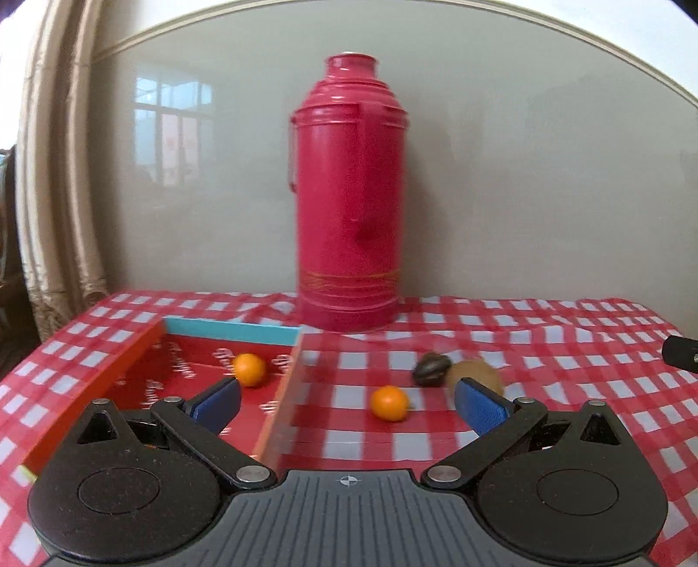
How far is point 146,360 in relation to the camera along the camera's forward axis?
0.288 meters

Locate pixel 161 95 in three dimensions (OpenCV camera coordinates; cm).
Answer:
(-35.4, -38.8, 44.6)

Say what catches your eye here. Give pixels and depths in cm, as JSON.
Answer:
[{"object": "checked cloth", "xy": [545, 349], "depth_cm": 37.3}, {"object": "red tray", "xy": [131, 371], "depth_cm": 26.2}, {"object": "small orange", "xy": [389, 404], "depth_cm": 26.7}]

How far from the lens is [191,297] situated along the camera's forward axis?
516 mm

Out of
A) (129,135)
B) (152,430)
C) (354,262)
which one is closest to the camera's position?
(152,430)

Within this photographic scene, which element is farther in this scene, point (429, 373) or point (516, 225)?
point (516, 225)

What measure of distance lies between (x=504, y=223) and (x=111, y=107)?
81.0 cm

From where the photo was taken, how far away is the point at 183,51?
41.1cm

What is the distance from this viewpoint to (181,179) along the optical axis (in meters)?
0.508

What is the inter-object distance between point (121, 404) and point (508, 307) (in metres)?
0.551

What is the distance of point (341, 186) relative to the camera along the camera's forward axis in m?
0.351

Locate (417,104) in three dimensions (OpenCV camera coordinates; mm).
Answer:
(109, -314, 442)

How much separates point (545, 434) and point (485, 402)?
30 mm

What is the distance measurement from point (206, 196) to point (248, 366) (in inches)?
14.31

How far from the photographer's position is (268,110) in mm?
459

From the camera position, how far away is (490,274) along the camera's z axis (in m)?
0.536

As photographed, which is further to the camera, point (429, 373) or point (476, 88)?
point (476, 88)

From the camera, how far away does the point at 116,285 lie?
59.5cm
